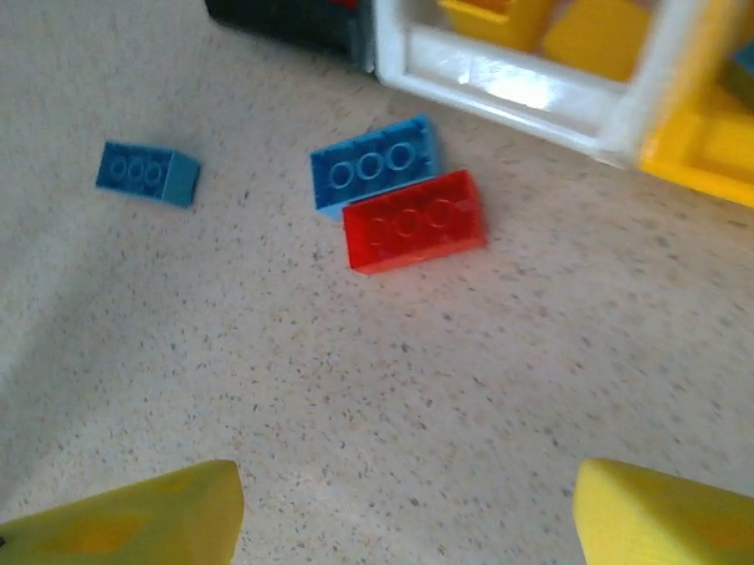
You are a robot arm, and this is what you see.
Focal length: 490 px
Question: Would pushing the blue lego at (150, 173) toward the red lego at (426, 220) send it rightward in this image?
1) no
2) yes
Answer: 2)

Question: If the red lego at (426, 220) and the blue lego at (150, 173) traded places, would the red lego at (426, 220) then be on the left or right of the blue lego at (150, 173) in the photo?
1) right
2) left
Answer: 2)

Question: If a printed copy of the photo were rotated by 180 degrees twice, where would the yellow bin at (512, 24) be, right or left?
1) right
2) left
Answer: 1)

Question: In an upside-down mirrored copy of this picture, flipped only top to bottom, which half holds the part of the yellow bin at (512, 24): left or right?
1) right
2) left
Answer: 1)

